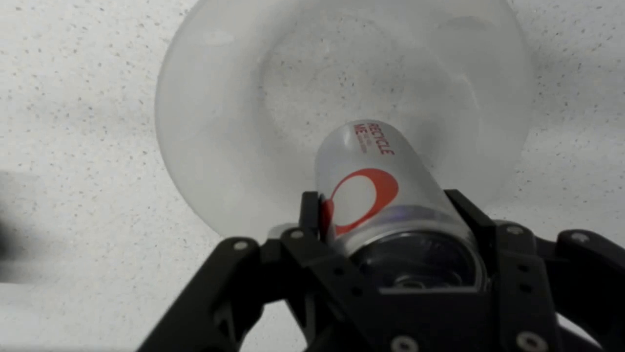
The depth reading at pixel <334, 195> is 15.2 centimetres.
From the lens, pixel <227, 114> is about 24.6 centimetres away.
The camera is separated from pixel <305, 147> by 29.1 centimetres.
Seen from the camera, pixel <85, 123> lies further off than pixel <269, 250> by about 15.5 centimetres.
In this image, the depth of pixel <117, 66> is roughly 25.3 centimetres.
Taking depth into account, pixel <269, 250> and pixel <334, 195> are 4.3 centimetres apart.
